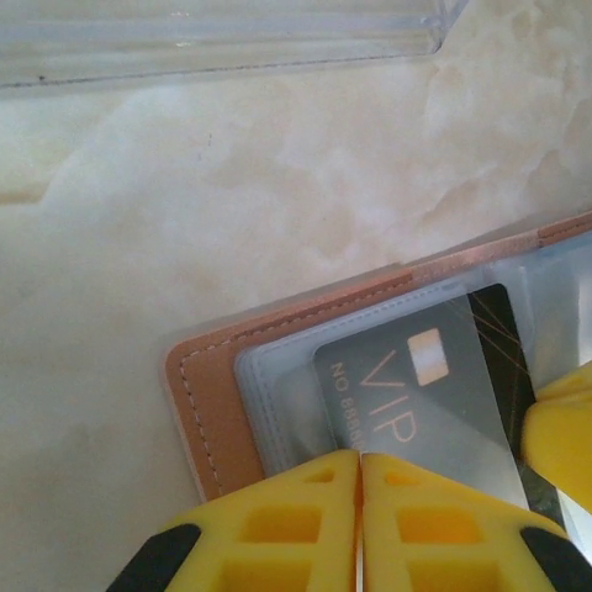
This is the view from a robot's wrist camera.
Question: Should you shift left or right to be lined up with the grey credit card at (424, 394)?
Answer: Right, I think.

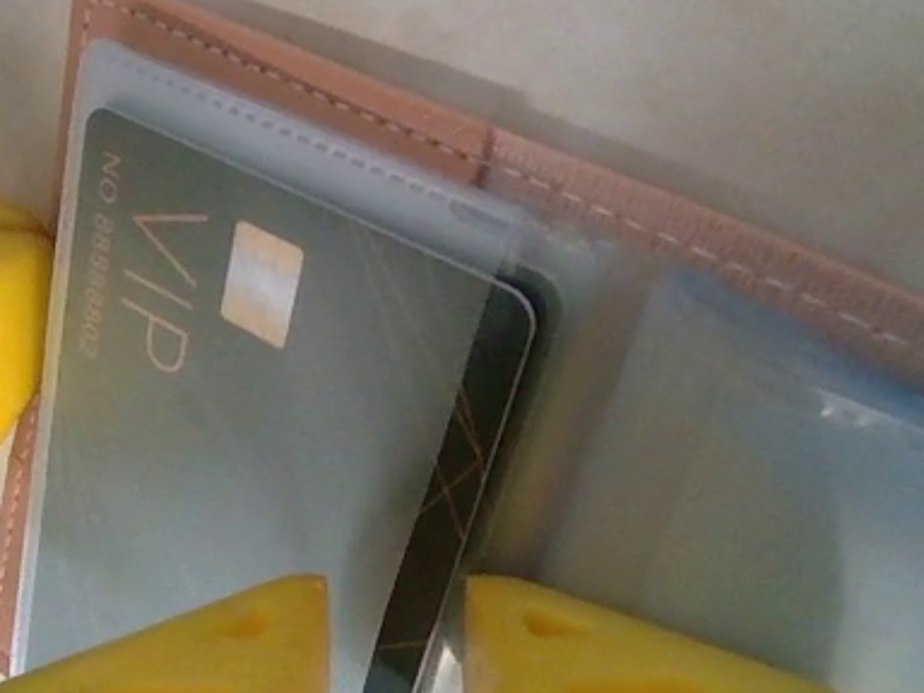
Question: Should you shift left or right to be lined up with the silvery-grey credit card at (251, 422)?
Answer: Left, I think.

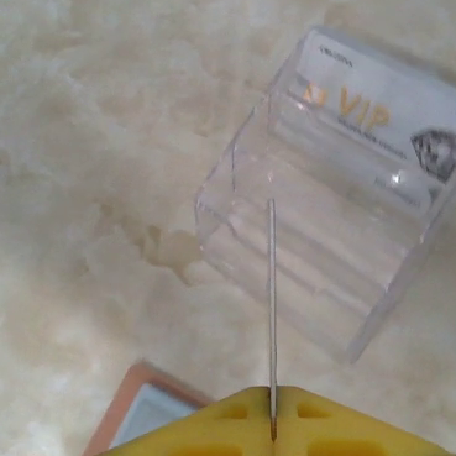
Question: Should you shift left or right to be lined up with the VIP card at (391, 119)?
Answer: Right, I think.

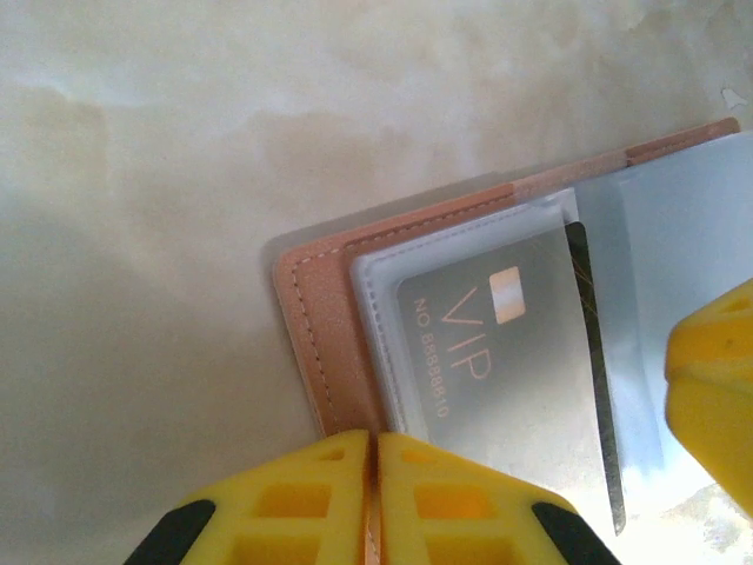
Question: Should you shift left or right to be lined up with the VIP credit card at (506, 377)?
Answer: Right, I think.

